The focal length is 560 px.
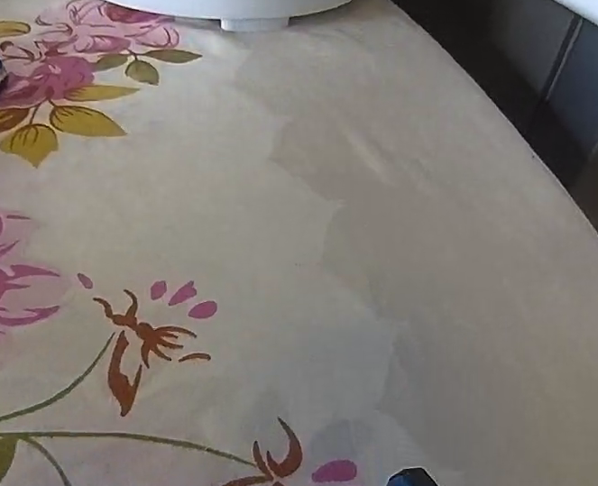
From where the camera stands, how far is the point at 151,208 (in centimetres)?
22.6

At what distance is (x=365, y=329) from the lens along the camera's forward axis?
20.6cm

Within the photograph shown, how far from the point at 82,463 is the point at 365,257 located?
0.441 ft

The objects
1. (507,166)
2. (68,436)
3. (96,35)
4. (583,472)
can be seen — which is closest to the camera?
(68,436)

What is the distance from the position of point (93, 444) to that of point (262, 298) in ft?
0.268

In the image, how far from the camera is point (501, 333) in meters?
0.214

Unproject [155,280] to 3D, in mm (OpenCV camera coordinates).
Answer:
(-54, 14, 205)

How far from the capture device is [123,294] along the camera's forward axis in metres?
0.199

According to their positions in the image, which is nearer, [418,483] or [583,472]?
[418,483]

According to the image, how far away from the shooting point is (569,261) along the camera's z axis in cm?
24.6

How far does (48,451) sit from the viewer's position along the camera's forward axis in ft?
0.516

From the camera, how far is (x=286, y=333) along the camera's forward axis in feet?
0.653

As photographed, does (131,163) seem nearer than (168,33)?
Yes

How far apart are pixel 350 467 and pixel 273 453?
1.03 inches

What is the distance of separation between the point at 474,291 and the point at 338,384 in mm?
75

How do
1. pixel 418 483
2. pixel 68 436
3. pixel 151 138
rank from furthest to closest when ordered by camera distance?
pixel 151 138 > pixel 68 436 > pixel 418 483

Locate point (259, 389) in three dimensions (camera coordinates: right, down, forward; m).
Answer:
(-0.013, 0.050, 0.184)

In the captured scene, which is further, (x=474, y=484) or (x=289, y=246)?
(x=289, y=246)

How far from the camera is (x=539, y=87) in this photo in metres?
0.421

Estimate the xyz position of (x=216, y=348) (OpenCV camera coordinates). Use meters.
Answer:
(-0.029, 0.037, 0.191)

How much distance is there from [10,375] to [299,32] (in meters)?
0.259

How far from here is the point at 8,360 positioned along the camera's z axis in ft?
0.572

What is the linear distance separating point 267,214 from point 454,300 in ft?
0.279
